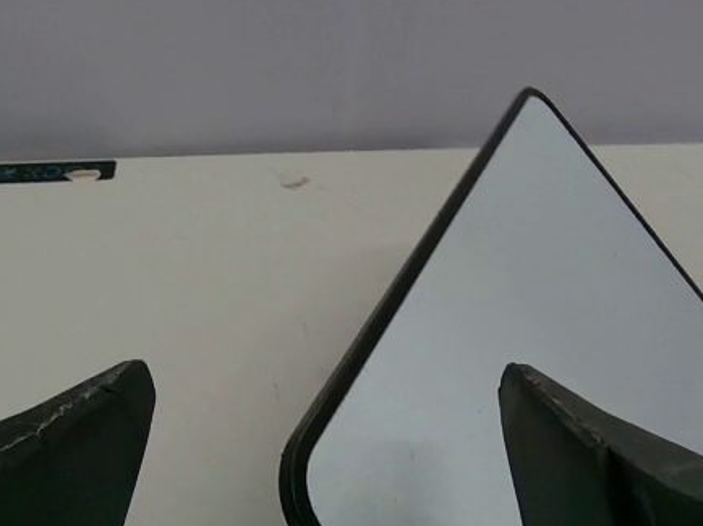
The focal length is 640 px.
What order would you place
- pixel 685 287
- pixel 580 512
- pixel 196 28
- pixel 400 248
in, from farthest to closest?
pixel 196 28, pixel 400 248, pixel 685 287, pixel 580 512

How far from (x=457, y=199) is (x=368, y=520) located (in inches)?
5.52

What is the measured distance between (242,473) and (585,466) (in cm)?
25.9

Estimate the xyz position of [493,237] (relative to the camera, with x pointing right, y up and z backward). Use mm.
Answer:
(57, 10, -260)

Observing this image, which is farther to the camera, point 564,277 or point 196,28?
point 196,28

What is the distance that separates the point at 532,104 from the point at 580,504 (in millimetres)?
287

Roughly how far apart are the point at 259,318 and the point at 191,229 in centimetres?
11.8

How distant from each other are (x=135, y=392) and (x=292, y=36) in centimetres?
47.0

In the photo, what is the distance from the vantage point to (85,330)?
1.308 ft

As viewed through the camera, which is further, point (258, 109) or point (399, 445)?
point (258, 109)

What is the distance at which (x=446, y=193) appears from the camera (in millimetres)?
563

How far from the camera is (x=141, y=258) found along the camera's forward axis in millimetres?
462

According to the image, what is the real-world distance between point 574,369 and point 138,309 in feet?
0.928

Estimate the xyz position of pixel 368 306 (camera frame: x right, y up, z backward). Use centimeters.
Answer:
(1.2, -3.0, -43.5)

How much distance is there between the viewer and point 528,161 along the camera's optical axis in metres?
0.313

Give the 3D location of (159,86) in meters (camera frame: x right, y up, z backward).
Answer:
(-0.166, 0.152, -0.556)

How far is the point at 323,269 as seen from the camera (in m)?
0.465

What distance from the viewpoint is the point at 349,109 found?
23.76 inches

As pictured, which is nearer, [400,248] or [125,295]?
[125,295]

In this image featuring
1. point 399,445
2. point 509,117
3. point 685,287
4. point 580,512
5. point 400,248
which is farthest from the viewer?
point 400,248

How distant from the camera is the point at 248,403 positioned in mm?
360

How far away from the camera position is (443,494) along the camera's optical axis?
17.8 centimetres

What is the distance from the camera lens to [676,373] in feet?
1.028
